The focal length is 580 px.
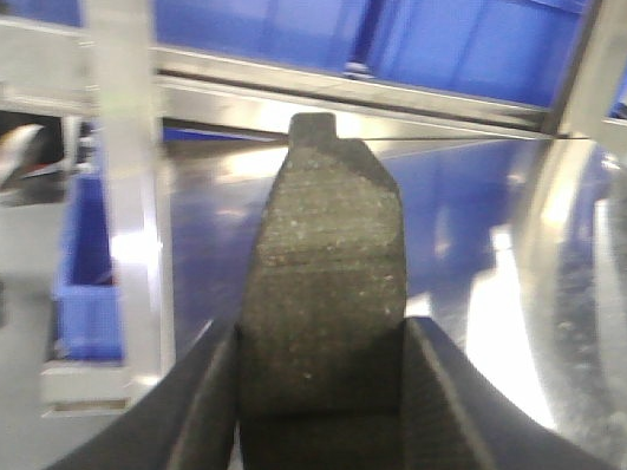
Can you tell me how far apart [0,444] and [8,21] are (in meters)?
1.023

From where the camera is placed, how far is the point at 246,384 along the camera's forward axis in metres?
0.115

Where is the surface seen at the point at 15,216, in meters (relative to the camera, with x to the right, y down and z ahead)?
(-0.989, -0.062, 1.963)

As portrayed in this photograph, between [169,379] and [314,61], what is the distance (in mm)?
765

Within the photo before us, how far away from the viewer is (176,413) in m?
0.084

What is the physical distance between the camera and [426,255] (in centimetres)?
54.9

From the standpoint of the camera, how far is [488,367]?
1.433 ft

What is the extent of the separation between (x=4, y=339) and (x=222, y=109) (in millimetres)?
1181

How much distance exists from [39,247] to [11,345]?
41.3cm

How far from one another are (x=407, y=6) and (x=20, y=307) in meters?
1.374

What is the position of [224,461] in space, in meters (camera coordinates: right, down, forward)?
(-0.015, 0.039, 0.104)

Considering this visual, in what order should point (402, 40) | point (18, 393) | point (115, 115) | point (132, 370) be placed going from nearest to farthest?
point (115, 115) → point (402, 40) → point (132, 370) → point (18, 393)

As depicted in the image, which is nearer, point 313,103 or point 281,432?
point 281,432

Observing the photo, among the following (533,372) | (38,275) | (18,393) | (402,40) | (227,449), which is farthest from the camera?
(38,275)

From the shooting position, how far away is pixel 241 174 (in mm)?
637

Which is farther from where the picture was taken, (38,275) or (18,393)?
(38,275)

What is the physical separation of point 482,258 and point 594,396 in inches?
6.55

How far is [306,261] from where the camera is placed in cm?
11.4

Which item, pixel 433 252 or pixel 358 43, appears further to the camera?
pixel 358 43

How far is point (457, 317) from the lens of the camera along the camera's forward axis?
0.479 metres

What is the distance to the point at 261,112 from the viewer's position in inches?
27.54

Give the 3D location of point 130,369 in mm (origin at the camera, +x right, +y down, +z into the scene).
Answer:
(-280, 205, 909)

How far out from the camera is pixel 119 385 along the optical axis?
0.985 meters
